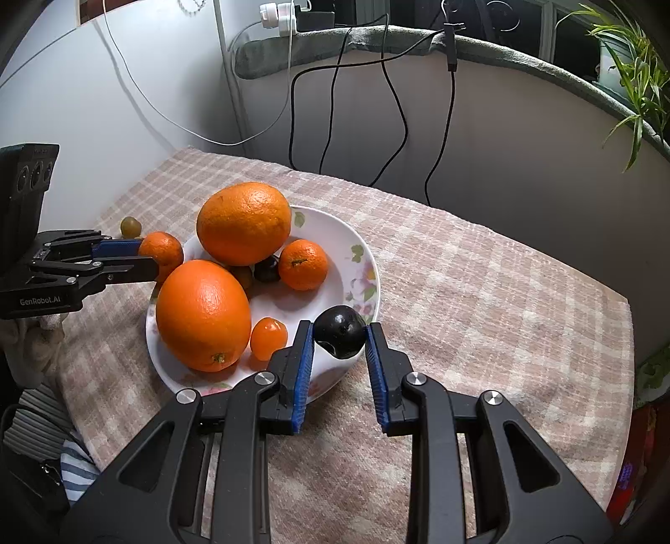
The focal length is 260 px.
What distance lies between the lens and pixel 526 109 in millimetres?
213

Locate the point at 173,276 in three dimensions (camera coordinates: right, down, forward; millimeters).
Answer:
(-101, 8, 138)

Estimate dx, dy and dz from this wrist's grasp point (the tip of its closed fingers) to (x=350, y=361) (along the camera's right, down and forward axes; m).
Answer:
(0.006, 0.016, 0.004)

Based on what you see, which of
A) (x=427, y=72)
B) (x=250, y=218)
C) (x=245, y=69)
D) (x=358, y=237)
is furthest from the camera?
(x=245, y=69)

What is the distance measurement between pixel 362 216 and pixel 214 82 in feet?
1.66

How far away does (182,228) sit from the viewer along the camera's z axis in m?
0.27

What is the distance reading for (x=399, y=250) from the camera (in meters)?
0.23

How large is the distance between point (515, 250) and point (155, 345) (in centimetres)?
32.9

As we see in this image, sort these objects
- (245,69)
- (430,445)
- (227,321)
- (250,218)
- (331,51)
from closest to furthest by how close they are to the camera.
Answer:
(430,445) → (227,321) → (250,218) → (331,51) → (245,69)

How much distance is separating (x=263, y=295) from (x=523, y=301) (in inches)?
8.71

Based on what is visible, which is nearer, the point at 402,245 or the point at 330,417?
the point at 330,417

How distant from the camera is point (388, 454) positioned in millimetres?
121

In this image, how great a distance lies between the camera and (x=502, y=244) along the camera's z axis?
225mm

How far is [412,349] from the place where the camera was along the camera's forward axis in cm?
16.6

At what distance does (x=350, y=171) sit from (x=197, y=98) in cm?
38.7

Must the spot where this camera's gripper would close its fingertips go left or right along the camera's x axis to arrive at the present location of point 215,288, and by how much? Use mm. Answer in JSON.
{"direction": "left", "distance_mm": 71}

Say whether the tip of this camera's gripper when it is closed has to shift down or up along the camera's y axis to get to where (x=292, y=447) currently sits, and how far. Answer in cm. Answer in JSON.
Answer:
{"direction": "down", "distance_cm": 7.4}

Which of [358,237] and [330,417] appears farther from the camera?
[358,237]

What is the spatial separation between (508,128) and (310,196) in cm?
27.7

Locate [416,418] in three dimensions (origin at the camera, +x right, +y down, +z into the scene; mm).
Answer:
(24, 47, 65)

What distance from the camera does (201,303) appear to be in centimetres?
12.6

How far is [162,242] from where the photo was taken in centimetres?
16.0

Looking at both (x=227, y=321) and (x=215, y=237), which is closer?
(x=227, y=321)

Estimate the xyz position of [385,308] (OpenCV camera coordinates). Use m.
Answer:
(0.036, 0.033, 0.190)

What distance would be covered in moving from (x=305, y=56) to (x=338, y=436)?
49.6cm

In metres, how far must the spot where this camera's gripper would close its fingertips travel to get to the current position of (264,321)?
0.06

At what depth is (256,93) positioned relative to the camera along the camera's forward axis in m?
0.45
